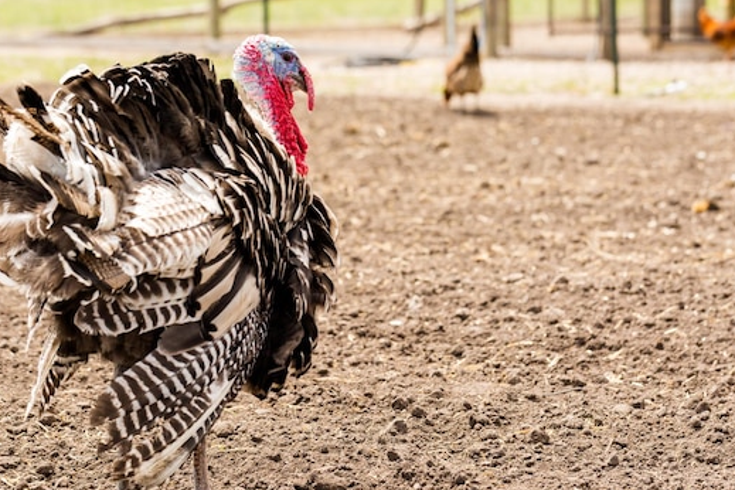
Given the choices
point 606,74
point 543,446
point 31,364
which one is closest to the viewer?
point 543,446

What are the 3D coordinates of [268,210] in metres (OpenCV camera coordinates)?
(-0.32, -0.11, 4.54)

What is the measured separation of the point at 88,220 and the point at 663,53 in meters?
15.1

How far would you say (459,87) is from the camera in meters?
12.9

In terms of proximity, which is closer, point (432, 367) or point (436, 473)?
point (436, 473)

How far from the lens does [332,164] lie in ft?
35.2

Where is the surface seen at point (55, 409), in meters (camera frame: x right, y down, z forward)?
(-1.22, 0.65, 5.49)

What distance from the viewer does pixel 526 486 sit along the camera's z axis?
475cm

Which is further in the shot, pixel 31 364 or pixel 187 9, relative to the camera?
pixel 187 9

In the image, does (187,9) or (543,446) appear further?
(187,9)

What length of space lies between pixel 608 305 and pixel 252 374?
2751mm

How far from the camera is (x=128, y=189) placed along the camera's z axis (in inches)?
164

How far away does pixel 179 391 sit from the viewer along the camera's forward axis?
4075 millimetres

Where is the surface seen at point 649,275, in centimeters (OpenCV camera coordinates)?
(148, 16, 739)

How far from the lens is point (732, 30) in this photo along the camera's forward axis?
56.0 ft

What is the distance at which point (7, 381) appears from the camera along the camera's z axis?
5.82m

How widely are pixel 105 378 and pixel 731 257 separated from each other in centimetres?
364

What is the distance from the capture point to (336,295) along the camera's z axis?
7.15 metres

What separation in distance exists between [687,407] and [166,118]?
2.34m

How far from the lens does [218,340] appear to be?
4.21m

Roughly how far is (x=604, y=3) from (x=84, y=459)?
13078 mm

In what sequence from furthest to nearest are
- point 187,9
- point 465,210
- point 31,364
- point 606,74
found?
point 187,9 > point 606,74 > point 465,210 > point 31,364

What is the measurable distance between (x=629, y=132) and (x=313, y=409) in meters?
7.00
